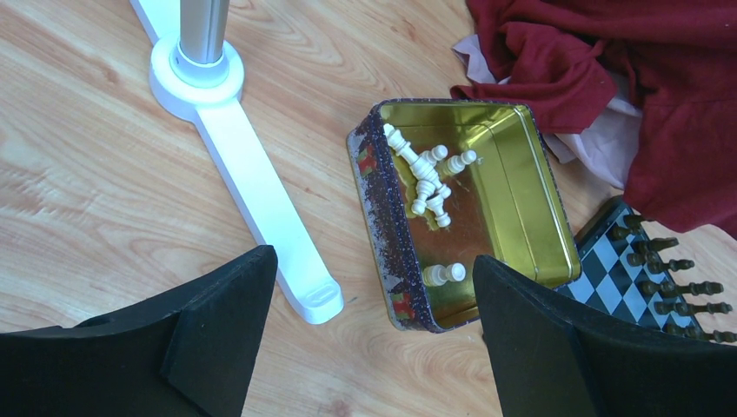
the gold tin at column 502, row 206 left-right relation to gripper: right
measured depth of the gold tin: 37 cm
